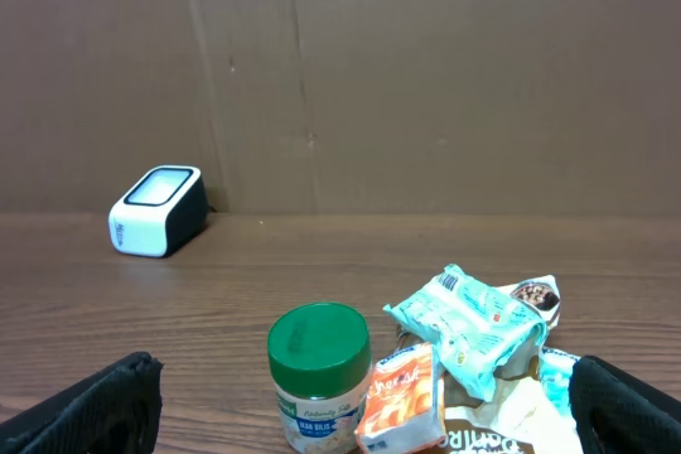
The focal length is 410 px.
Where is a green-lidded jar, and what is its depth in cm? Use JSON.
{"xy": [318, 342], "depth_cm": 25.3}
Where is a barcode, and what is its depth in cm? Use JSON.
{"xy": [447, 279], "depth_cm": 34.1}
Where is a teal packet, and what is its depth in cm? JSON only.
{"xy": [483, 328], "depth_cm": 28.7}
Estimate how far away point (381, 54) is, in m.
0.539
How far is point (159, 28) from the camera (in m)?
0.557
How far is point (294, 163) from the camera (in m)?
0.617
